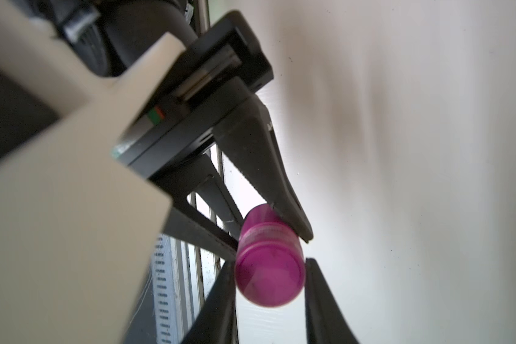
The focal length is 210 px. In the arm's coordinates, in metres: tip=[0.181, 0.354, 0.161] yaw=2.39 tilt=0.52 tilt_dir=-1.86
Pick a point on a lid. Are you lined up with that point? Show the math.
Lid: at (269, 277)
Spot straight below the gripper: (266, 275)
Error right in the picture: about 0.001 m
Error up in the picture: about 0.000 m
Picture right, in the arm's axes = (cos(yaw), sin(yaw)) = (cos(2.39), sin(2.39)) = (-0.731, 0.683)
Picture up, in the arm's axes = (-sin(yaw), cos(yaw)) = (-0.683, -0.731)
Move = error right * picture right + error up * picture up = 0.001 * (-0.731, 0.683) + 0.000 * (-0.683, -0.731) = (-0.001, 0.001) m
New position = tip + move = (0.181, 0.354) + (-0.001, 0.001) = (0.180, 0.355) m
Length of the move = sqrt((-0.001)^2 + 0.001^2) = 0.001 m
Lined up (within 0.02 m)? 0.001 < 0.02, so yes
